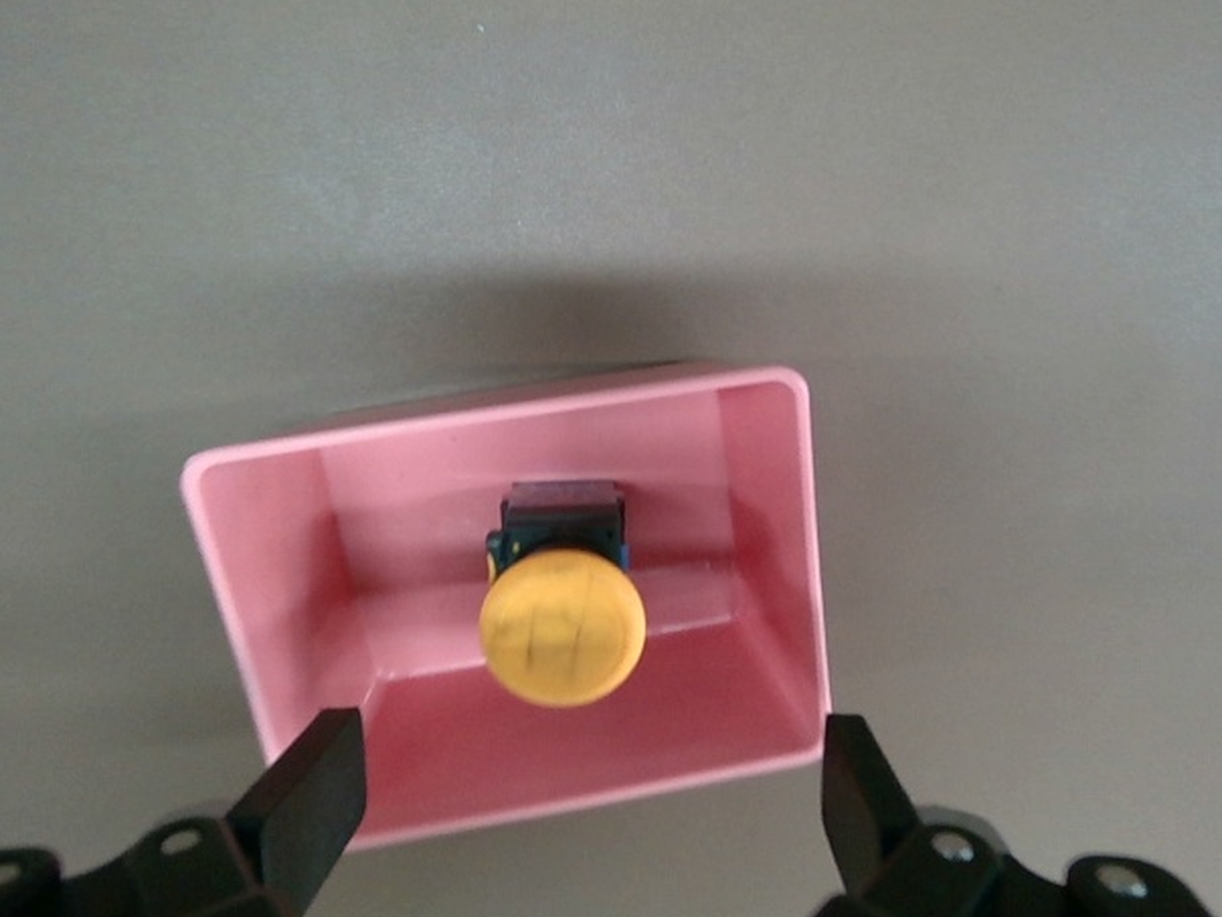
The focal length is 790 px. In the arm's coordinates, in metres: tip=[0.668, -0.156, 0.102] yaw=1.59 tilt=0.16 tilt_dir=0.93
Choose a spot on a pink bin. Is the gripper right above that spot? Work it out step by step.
Pink bin: at (338, 535)
Going straight down, the gripper lands at: (594, 684)
Error right in the image ~ -0.076 m
Error up in the image ~ 0.014 m
Image right, in the arm's axes = (cos(yaw), sin(yaw)) = (cos(1.59), sin(1.59)) = (-0.019, 1.000)
Image up, in the arm's axes = (-sin(yaw), cos(yaw)) = (-1.000, -0.019)
Move = error right * image right + error up * image up = -0.076 * (-0.019, 1.000) + 0.014 * (-1.000, -0.019) = (-0.013, -0.076) m
New position = tip + move = (0.668, -0.156) + (-0.013, -0.076) = (0.655, -0.232) m
Distance to move = sqrt((-0.013)**2 + (-0.076)**2) = 0.077 m
Lined up (within 0.02 m)? 0.077 >= 0.02, so no
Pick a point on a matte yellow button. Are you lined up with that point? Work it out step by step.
Matte yellow button: at (563, 622)
Going straight down, the gripper lands at: (594, 684)
Error right in the image ~ -0.007 m
Error up in the image ~ 0.016 m
Image right, in the arm's axes = (cos(yaw), sin(yaw)) = (cos(1.59), sin(1.59)) = (-0.019, 1.000)
Image up, in the arm's axes = (-sin(yaw), cos(yaw)) = (-1.000, -0.019)
Move = error right * image right + error up * image up = -0.007 * (-0.019, 1.000) + 0.016 * (-1.000, -0.019) = (-0.016, -0.007) m
New position = tip + move = (0.668, -0.156) + (-0.016, -0.007) = (0.652, -0.163) m
Distance to move = sqrt((-0.016)**2 + (-0.007)**2) = 0.017 m
Lined up (within 0.02 m)? 0.017 < 0.02, so yes
